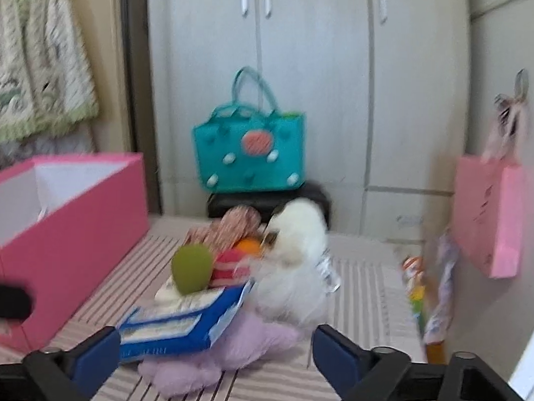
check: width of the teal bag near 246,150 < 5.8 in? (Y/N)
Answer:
N
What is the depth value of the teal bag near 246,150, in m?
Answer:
About 0.972 m
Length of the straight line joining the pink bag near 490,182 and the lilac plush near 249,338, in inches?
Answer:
About 32.6 in
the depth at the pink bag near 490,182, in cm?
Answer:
About 72.8 cm
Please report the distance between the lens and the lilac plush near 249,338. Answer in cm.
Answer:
About 27.9 cm
